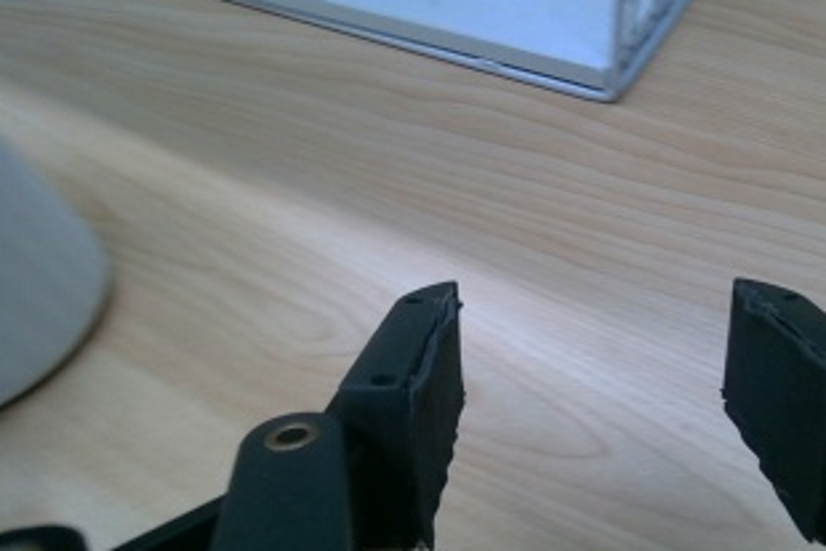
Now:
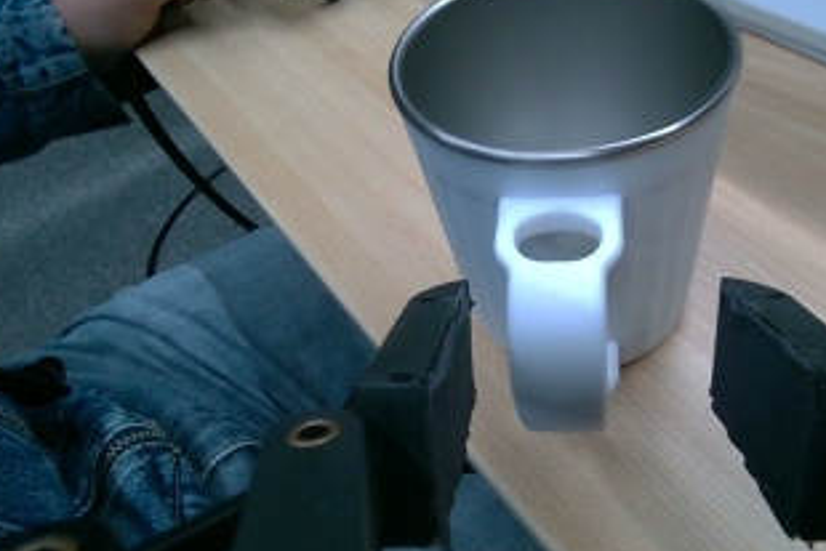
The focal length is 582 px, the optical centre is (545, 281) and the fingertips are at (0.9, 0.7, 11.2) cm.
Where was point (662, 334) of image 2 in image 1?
[64, 349]
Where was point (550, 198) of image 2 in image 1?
out of view
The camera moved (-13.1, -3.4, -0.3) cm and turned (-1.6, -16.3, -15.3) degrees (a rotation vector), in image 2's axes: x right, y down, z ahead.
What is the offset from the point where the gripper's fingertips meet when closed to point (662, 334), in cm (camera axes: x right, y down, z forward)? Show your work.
Match in image 1: (64, 349)
Lens distortion: small
With the camera's turn undone = (64, 349) rotated by (1.6, 16.3, 15.3) degrees = (295, 234)
Shift in x = 295 - 662 = -367 px
Pixels from centre = 295 - 545 = -250 px
Depth = (focal length * move right - pixels from centre * move ahead) / shift = (582 * (-13.1) - (-250) * (-0.3)) / (-367) = (-7624.2 - 75) / (-367) = -7699.2 / (-367) = 21.0 cm
Right of the camera = (x - centre x) * depth / focal length = (662 - 545) * 21.0 / 582 = 4.2 cm
Down from the camera = (y - centre y) * depth / focal length = (334 - 281) * 21.0 / 582 = 1.9 cm
Offset = (right, down, depth) - fingertips = (4.2, 1.9, 21.0) - (0.9, 0.7, 11.2) = (3.3, 1.2, 9.8) cm
If I closed now, would that point be between the fingertips? no
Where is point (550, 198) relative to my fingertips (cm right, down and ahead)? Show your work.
Match in image 1: out of view, so can't triangulate
Depth by eye ~ 14.6 cm
Right of the camera = (x - centre x) * depth / focal length = (550 - 545) * 14.6 / 582 = 0.1 cm
Down from the camera = (y - centre y) * depth / focal length = (198 - 281) * 14.6 / 582 = -2.1 cm
Offset = (right, down, depth) - fingertips = (0.1, -2.1, 14.6) - (0.9, 0.7, 11.2) = (-0.8, -2.8, 3.4) cm
If I closed now, would that point be between the fingertips? no
